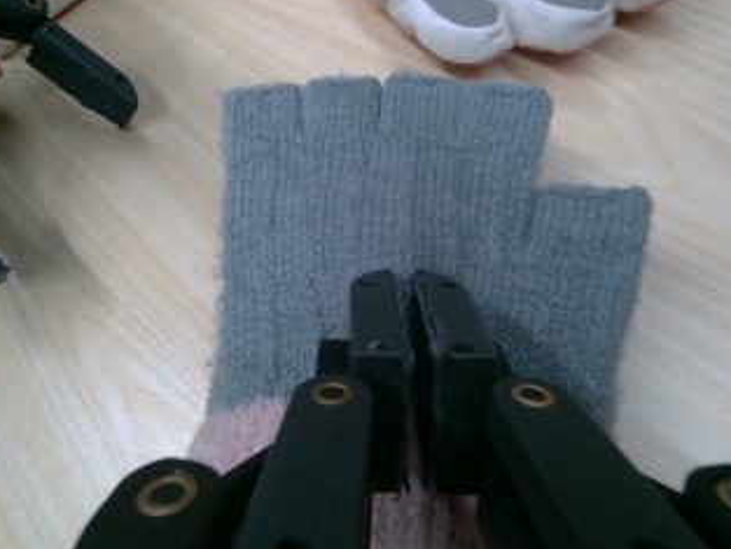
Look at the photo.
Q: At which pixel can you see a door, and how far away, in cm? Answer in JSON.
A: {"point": null, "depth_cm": null}
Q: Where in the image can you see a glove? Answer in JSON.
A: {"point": [384, 169]}
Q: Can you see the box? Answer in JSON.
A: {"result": false}
